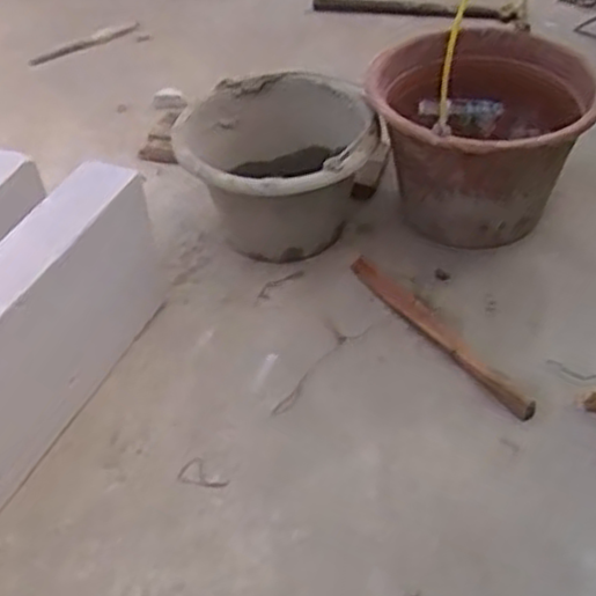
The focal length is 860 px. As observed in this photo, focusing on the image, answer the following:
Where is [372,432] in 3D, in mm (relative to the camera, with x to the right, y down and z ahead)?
(78, 141, 901)

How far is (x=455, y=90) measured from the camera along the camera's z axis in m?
1.11

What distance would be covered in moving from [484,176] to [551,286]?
0.16 m

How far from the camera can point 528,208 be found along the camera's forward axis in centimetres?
100.2

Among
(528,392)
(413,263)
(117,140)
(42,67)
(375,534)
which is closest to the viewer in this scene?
(375,534)

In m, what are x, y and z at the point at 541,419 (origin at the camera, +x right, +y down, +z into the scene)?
(0.247, 0.124, 0.876)

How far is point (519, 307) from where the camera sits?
1.01m

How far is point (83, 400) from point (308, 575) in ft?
1.07

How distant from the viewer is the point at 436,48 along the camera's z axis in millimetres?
1060

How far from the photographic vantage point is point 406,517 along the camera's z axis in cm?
81.5

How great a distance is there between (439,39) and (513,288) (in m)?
0.32

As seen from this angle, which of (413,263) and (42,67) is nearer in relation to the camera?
(413,263)

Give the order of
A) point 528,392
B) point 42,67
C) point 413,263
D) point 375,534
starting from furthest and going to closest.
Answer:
point 42,67
point 413,263
point 528,392
point 375,534

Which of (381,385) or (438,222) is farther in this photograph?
(438,222)

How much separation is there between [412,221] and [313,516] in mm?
428

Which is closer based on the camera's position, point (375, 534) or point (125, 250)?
point (375, 534)

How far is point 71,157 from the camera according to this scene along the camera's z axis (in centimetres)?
139.4

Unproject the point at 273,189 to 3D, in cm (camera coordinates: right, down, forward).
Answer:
(-2.8, -12.4, 97.8)

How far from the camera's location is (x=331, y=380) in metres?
0.96

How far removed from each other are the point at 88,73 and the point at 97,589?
960mm

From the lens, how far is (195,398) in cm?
94.3

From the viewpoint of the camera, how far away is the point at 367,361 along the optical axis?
970 mm

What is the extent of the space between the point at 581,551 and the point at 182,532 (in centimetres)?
37.1
